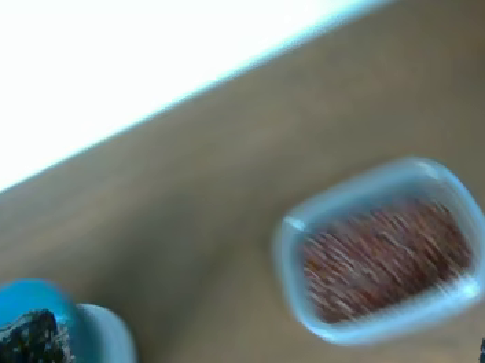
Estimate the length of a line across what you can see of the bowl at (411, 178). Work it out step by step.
Real size ≈ 16.4 cm
Edge pixels: (287, 298), (482, 212)
Apparent size = sqrt((482 - 287)^2 + (298 - 212)^2) = 213 px
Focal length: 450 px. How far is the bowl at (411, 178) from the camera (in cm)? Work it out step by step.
Depth = focal length * real size / apparent size = 450 * 16.4 / 213 = 34.6 cm
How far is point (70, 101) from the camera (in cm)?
60.4
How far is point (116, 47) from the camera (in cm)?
55.5
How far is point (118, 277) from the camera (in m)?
0.528
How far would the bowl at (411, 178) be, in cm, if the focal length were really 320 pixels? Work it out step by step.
Depth = focal length * real size / apparent size = 320 * 16.4 / 213 = 24.6 cm
